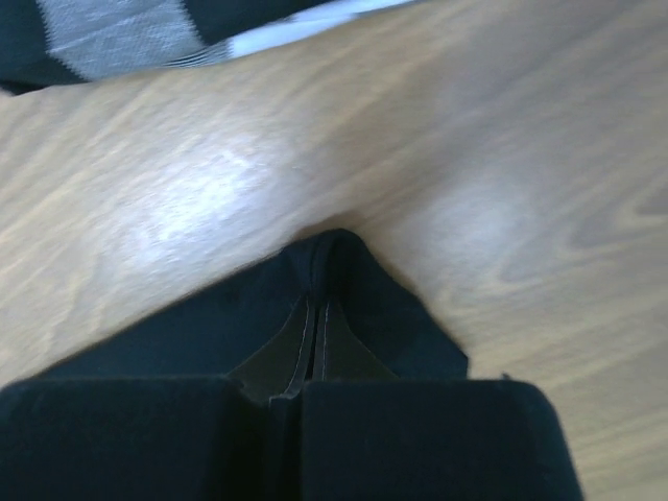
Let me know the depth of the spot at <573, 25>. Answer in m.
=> 0.120 meters
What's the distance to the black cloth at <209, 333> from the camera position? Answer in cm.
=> 17.1 centimeters
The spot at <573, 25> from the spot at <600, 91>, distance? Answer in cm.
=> 2.2 centimeters
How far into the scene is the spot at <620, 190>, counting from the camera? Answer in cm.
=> 13.7 centimeters
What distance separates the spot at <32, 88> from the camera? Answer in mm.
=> 124 millimeters
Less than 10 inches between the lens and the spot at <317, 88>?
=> Yes
